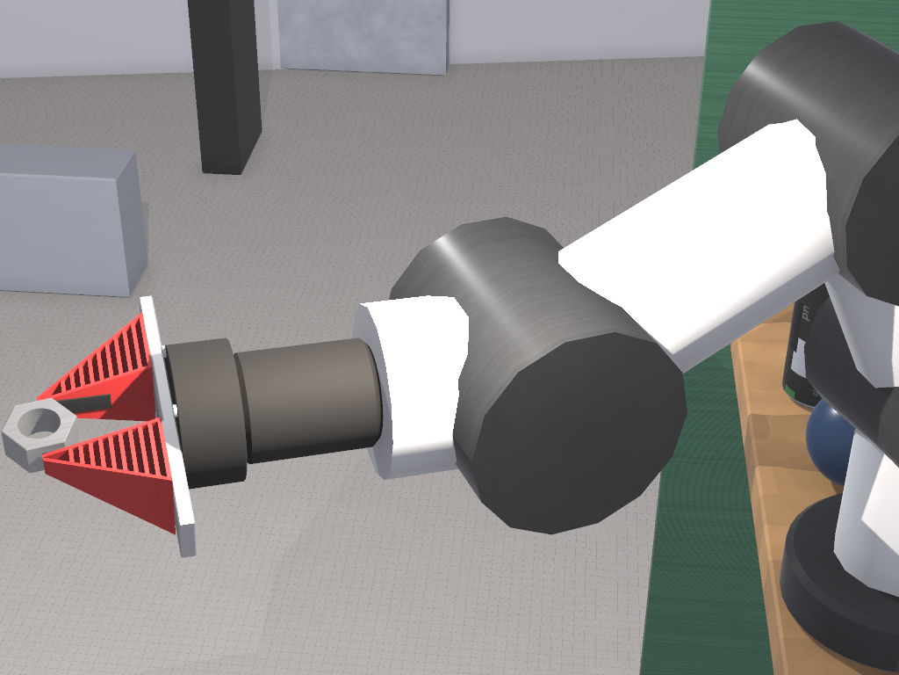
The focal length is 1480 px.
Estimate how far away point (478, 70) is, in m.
3.85
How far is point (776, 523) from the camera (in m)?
0.93
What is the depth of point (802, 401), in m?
1.03
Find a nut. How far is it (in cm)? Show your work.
Location: (36, 422)
Edge pixels: (16, 463), (61, 404)
Apparent size = sqrt((61 - 16)^2 + (463 - 404)^2) = 74 px
True size ≈ 2.9 cm
Depth = focal length * true size / apparent size = 1480 * 2.9 / 74 = 58.0 cm
